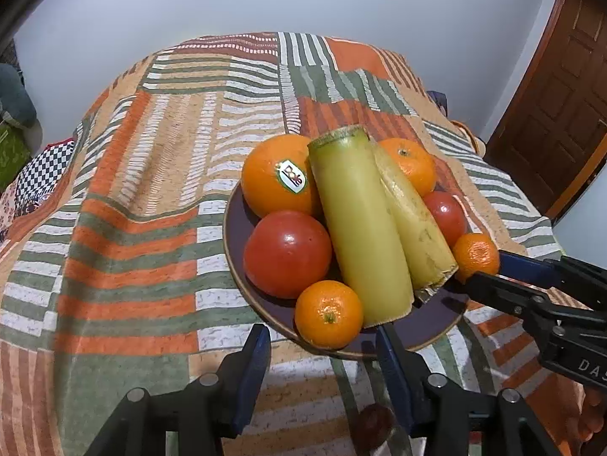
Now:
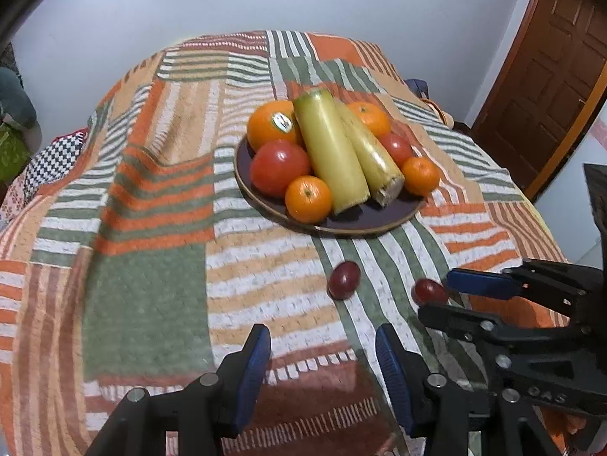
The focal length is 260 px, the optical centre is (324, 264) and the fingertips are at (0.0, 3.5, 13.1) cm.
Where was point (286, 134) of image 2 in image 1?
[297, 195]
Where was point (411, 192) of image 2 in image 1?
[461, 283]
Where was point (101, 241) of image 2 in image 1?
[62, 339]
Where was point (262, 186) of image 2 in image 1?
[260, 284]
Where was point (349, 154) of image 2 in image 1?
[392, 240]
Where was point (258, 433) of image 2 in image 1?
out of view
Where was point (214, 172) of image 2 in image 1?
[196, 240]
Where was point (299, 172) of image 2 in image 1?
[315, 271]
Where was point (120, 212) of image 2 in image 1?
[81, 294]
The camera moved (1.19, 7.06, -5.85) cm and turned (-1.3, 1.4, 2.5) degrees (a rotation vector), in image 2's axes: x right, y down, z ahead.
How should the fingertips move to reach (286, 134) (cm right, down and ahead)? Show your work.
In image 1: (297, 195)
Lens distortion: too large to triangulate
Estimated depth: about 20.4 cm
Right of the camera: about -3.3 cm
Down from the camera: about -11.3 cm
From the fingertips = (right, down, depth) - fingertips = (-3.3, -11.3, 20.4) - (0.0, 3.5, 13.1) = (-3.3, -14.8, 7.3) cm
Between the fingers? no
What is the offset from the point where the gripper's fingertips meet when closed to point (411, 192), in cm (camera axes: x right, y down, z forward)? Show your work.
In image 1: (461, 283)
Lens distortion: too large to triangulate
Estimated depth: about 22.2 cm
Right of the camera: about 7.9 cm
Down from the camera: about -6.5 cm
From the fingertips = (right, down, depth) - fingertips = (7.9, -6.5, 22.2) - (0.0, 3.5, 13.1) = (7.9, -10.0, 9.1) cm
Between the fingers? no
